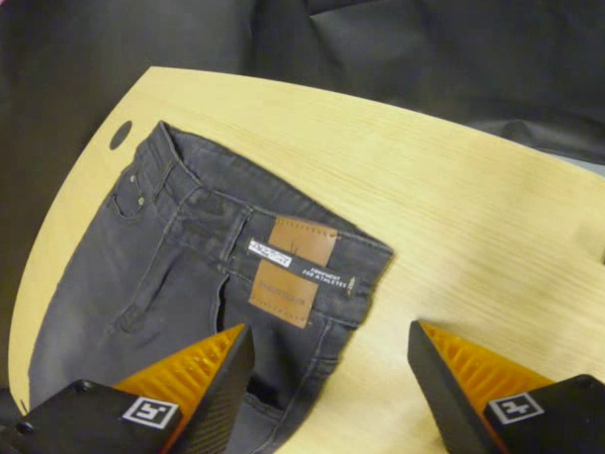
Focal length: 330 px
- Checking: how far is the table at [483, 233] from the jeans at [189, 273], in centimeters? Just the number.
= 20
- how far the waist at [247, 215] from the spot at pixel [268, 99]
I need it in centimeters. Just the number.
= 15
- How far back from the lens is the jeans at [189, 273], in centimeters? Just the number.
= 22
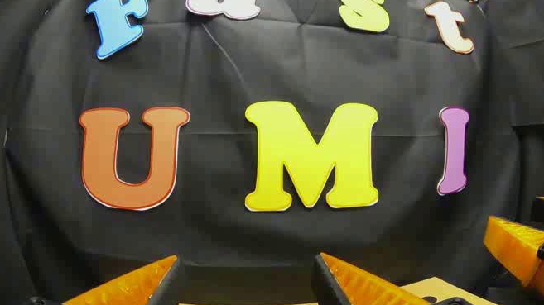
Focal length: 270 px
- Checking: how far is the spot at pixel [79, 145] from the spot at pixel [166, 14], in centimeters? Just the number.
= 42
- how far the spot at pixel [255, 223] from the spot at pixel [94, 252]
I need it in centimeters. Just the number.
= 41
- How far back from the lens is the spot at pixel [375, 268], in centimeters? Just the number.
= 59
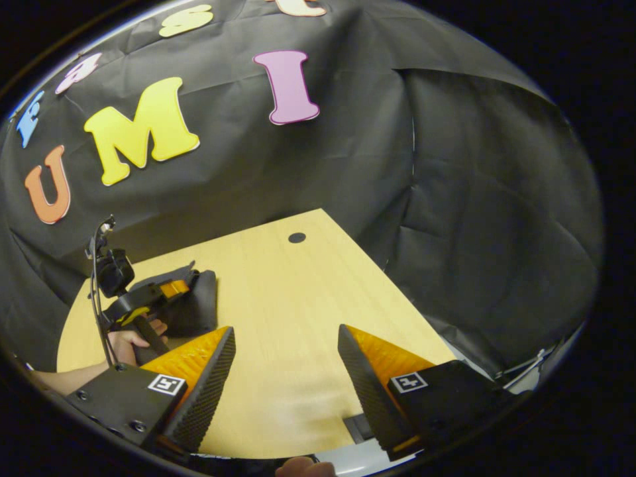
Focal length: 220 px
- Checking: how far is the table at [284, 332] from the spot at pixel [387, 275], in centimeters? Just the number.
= 90
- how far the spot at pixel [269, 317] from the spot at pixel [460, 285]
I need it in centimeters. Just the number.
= 90
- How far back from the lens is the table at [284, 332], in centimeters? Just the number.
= 38
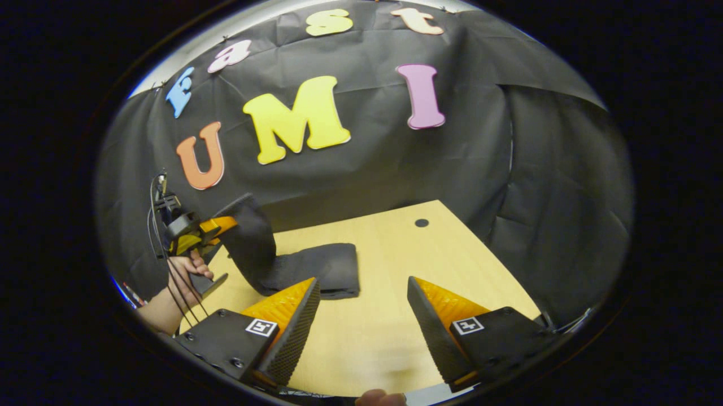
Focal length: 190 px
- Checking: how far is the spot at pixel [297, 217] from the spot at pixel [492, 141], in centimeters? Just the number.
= 105
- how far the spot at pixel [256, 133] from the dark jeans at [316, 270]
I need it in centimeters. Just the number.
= 67
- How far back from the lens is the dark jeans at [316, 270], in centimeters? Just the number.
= 53
